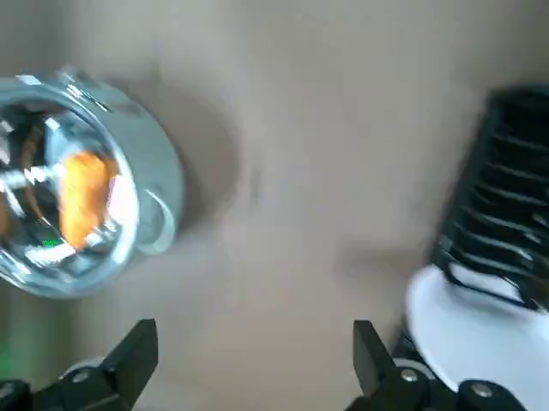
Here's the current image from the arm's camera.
Q: distance from camera to point (129, 133) in millimeters?
A: Depth: 383mm.
Q: Calculate the distance from the pot at (153, 158) to point (468, 36). Use millimeters. Not visible? Then just say missing.
A: Approximately 395mm.
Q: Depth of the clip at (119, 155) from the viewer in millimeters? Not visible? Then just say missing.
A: missing
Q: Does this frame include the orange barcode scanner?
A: Nope
